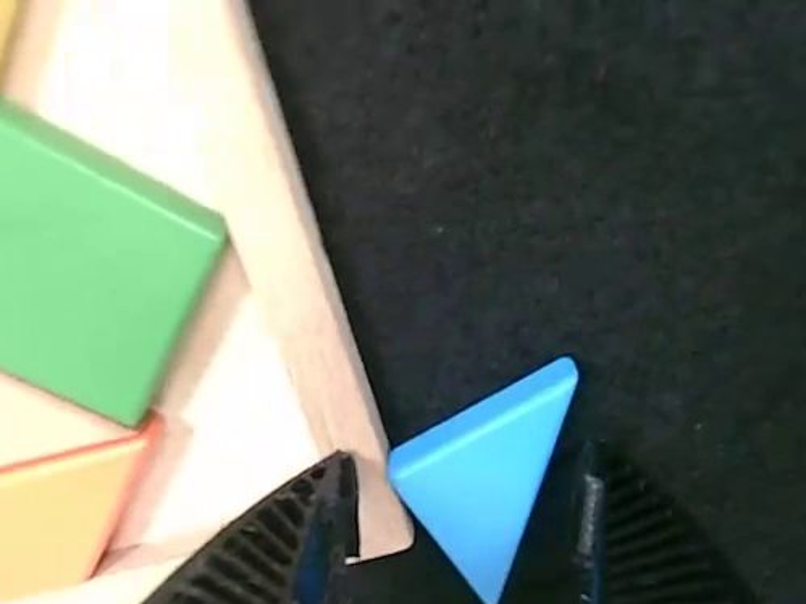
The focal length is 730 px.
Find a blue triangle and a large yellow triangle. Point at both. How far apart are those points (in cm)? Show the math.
Blue triangle: at (467, 475), depth ≈ 12.5 cm
Large yellow triangle: at (18, 532), depth ≈ 13.4 cm
Offset in the image plane ≈ 8.2 cm
Depth offset = 13.4 - 12.5 = 0.9 cm
Distance = √(offset in the image plane² + depth offset²) = √(8.2² + 0.9²) = 8.2 cm
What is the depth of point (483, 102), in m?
0.10
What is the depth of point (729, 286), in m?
0.11
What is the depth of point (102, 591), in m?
0.14
